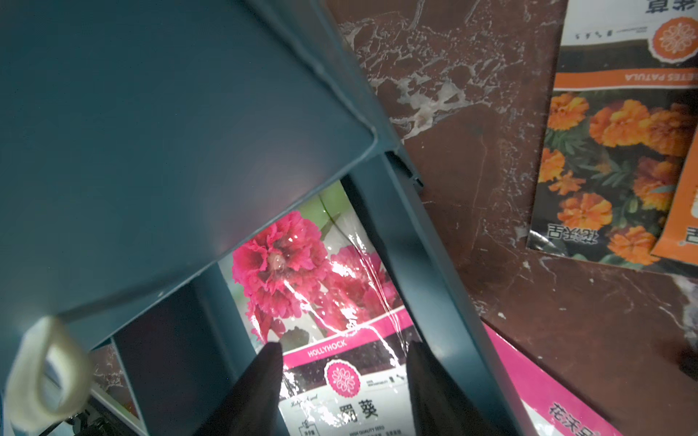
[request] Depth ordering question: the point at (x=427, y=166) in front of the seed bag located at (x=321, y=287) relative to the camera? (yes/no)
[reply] No.
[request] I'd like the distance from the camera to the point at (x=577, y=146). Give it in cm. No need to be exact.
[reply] About 16 cm.
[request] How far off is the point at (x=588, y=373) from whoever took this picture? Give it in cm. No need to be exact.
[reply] About 17 cm.
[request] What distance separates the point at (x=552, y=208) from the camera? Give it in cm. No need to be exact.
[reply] About 17 cm.
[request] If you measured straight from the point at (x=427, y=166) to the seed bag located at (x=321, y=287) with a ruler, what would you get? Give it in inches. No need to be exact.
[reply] About 5 in.
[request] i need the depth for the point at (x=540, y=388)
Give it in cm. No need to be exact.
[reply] About 18 cm.
